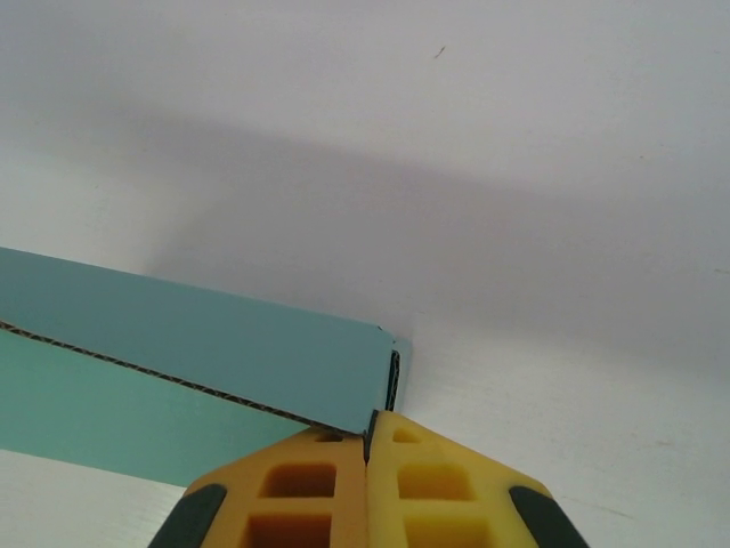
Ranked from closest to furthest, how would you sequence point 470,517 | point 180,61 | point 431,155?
1. point 470,517
2. point 431,155
3. point 180,61

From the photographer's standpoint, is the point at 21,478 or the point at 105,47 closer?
the point at 21,478

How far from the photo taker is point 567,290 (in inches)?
8.04

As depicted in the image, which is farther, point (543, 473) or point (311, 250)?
point (311, 250)

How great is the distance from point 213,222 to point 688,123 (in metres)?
0.24

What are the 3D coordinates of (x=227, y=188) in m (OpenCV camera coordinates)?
(-0.076, -0.046, 0.241)

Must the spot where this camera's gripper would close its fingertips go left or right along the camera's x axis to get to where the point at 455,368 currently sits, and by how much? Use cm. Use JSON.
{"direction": "right", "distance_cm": 4.0}

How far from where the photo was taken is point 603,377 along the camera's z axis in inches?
7.70

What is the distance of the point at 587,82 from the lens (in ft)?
0.72

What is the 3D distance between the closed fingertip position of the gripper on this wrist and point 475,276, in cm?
13.3

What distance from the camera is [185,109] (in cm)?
25.4

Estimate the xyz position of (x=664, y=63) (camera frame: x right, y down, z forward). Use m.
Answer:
(0.144, -0.102, 0.214)

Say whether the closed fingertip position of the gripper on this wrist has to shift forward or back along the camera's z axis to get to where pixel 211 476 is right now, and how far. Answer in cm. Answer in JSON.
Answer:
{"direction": "back", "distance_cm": 2.6}

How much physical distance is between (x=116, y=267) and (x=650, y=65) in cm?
29.5

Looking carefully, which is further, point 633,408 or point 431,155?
point 431,155

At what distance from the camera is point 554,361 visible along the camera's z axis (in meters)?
0.20

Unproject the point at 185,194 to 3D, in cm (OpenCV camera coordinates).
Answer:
(-10.0, -4.3, 24.5)

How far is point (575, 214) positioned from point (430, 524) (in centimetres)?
18.5

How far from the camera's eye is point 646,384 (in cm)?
19.2

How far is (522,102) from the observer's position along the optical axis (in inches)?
8.76

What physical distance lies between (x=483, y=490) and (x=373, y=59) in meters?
0.23

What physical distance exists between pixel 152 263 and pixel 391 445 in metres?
0.21

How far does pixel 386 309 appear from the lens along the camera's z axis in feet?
0.71

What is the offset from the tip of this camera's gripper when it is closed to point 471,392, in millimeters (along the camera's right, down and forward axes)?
(47, 19, 110)

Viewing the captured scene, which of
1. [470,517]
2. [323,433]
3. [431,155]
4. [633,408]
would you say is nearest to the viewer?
[470,517]

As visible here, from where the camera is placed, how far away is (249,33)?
0.26 metres

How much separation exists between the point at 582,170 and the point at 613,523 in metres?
0.16
